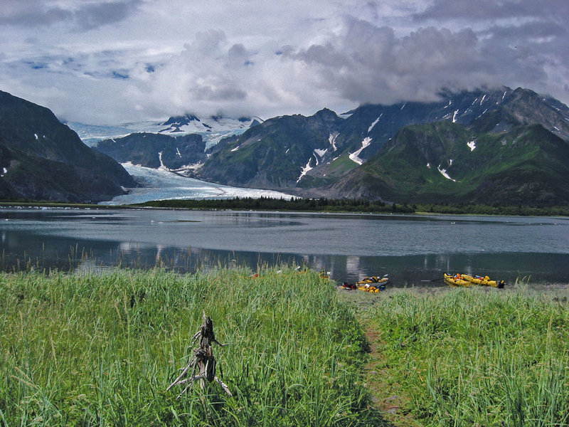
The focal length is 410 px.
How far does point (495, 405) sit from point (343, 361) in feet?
12.5

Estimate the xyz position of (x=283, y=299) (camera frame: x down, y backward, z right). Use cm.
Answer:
(301, -1453, -4)

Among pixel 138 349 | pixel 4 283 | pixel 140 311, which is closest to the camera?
pixel 138 349

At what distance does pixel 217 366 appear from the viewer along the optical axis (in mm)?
7344

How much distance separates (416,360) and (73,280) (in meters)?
14.0

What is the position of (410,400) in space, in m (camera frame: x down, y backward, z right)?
(3.79, -8.41, 2.55)

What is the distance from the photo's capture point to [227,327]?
1053 cm

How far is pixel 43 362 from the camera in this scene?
310 inches

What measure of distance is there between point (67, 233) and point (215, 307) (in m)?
68.1

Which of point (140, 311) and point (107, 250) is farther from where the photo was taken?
point (107, 250)

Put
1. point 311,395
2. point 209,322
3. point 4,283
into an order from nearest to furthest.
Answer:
point 209,322 → point 311,395 → point 4,283

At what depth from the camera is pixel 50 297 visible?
1466 centimetres

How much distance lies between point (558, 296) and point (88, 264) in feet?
124

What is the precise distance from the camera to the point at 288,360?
25.0 ft

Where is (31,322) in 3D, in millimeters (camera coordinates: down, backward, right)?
(2815, -10750, -6562)

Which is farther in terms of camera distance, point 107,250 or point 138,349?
point 107,250

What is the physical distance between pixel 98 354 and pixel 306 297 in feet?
28.2

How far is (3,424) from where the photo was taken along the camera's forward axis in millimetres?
5668

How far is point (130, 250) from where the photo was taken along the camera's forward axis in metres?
49.4

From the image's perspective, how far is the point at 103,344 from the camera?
9000 millimetres

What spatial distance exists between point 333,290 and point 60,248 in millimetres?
42772

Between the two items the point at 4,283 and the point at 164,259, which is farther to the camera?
the point at 164,259

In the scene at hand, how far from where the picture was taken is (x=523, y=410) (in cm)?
650
